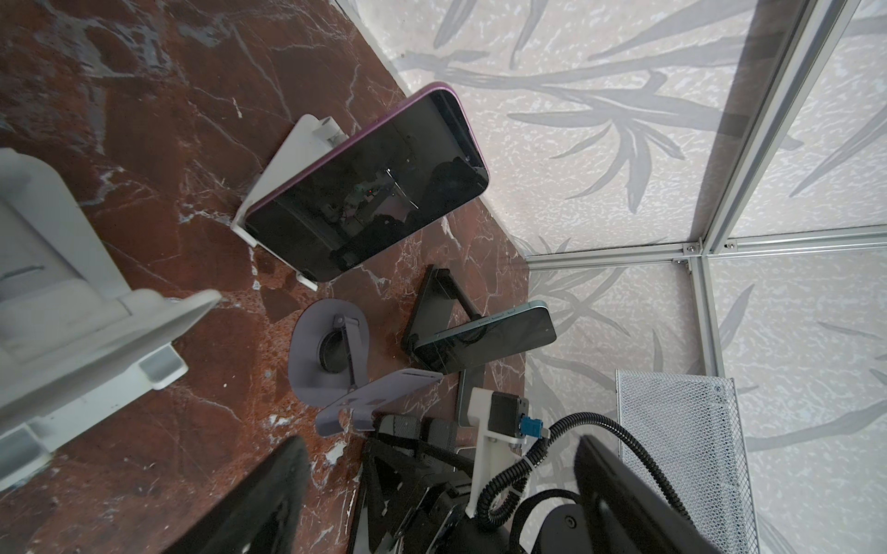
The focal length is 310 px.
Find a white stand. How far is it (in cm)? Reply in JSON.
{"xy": [315, 135], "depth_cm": 25.1}
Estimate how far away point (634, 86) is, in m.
0.385
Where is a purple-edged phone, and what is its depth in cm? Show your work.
Location: (408, 170)
Endpoints: (281, 257), (470, 128)
Size in pixels = √((470 − 281)² + (257 − 128)²) = 229 px
Physical size ≈ 14.4 cm
Depth = focal length × physical size ÷ size in pixels = 310 × 14.4 ÷ 229 = 19.5 cm
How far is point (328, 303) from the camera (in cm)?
26.5
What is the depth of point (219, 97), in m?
0.201
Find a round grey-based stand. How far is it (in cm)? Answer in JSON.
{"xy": [331, 383], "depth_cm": 26.3}
